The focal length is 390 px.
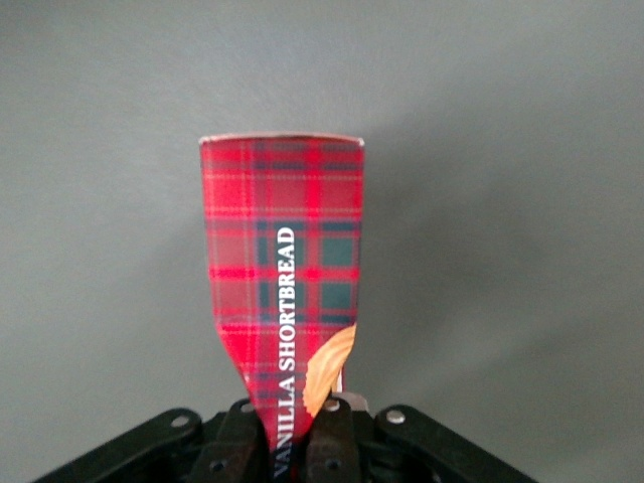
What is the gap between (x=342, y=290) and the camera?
0.361 ft

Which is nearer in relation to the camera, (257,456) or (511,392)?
(257,456)

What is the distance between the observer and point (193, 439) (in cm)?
10.5

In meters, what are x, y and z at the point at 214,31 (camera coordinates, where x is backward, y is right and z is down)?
(-0.233, -0.066, -0.129)

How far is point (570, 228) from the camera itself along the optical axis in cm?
27.4

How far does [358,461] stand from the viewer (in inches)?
3.42

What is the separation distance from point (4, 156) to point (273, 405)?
0.253 meters

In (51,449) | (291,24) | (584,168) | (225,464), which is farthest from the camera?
(51,449)

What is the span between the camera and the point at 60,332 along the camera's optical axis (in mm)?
277

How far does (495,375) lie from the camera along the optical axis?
11.91 inches

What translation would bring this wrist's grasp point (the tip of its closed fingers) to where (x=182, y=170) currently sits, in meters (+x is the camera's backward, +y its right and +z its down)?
(-0.089, -0.080, -0.102)

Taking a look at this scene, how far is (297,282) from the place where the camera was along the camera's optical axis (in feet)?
0.355

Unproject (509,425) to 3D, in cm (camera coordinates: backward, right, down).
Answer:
(-31.5, 15.0, 14.5)

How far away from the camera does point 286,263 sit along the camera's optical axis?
0.350 feet

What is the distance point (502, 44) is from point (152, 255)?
265 millimetres

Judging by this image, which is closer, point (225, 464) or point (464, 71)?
point (225, 464)

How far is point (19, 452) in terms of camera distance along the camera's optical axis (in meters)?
0.301

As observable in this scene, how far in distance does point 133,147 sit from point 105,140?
0.058 ft

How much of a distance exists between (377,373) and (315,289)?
8.33 inches

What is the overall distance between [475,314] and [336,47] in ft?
0.681

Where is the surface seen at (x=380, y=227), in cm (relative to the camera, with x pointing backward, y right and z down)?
(-26.8, 3.8, -1.3)

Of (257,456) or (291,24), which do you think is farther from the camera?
(291,24)

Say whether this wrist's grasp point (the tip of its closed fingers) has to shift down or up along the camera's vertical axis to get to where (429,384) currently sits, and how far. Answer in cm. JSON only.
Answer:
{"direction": "down", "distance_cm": 5.5}

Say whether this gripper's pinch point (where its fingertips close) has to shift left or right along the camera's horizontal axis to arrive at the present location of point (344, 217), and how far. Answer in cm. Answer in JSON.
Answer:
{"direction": "right", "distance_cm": 1.8}

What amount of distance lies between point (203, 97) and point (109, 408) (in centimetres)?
23.9

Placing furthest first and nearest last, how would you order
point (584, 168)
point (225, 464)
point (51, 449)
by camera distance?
point (51, 449), point (584, 168), point (225, 464)

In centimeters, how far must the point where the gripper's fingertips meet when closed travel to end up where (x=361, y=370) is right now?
14.5
